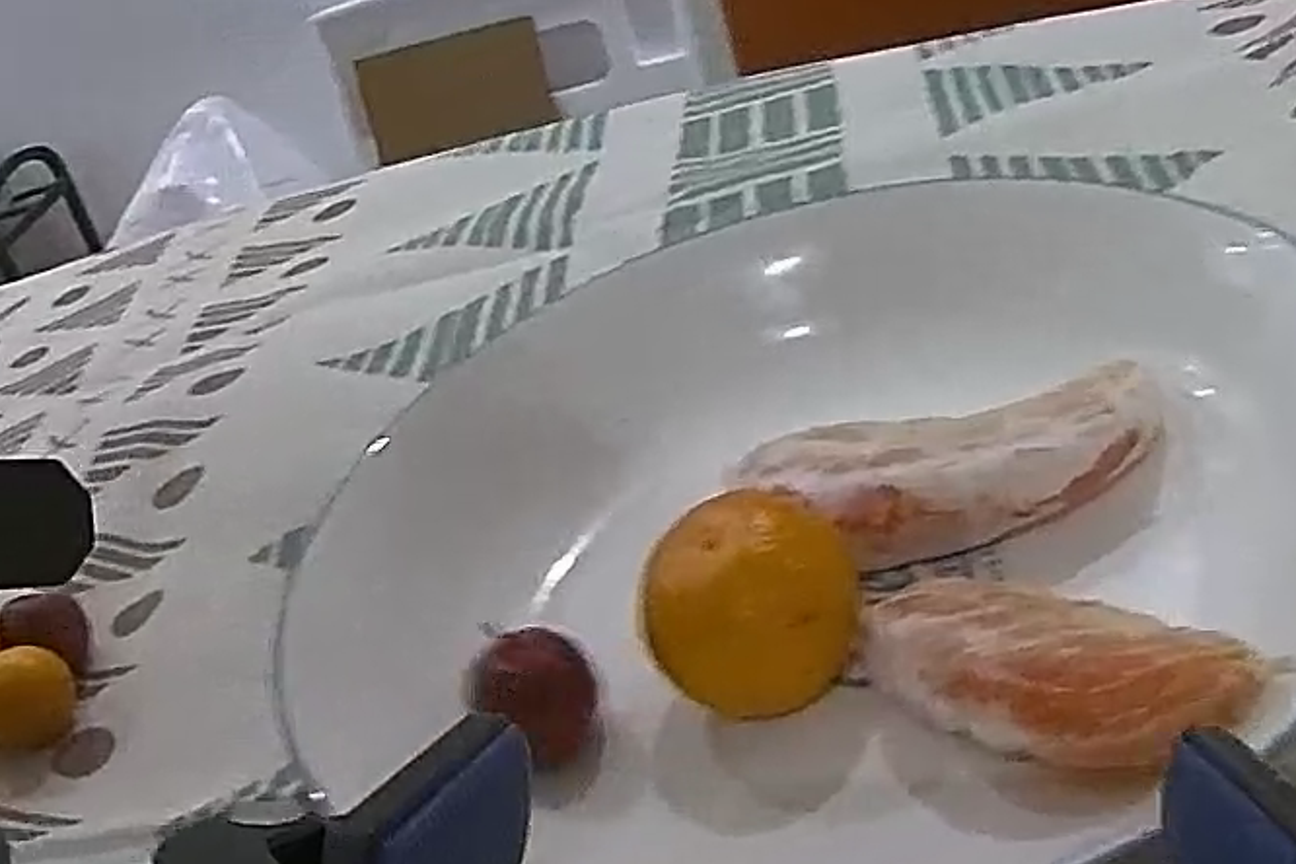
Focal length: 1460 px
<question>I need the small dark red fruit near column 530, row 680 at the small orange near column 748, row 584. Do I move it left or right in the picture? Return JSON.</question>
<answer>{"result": "right"}</answer>
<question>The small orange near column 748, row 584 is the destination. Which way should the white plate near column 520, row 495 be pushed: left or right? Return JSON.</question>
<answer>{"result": "right"}</answer>
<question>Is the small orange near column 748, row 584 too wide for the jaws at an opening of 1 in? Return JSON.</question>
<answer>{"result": true}</answer>
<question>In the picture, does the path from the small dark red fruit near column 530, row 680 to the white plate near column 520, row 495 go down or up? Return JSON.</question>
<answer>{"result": "up"}</answer>
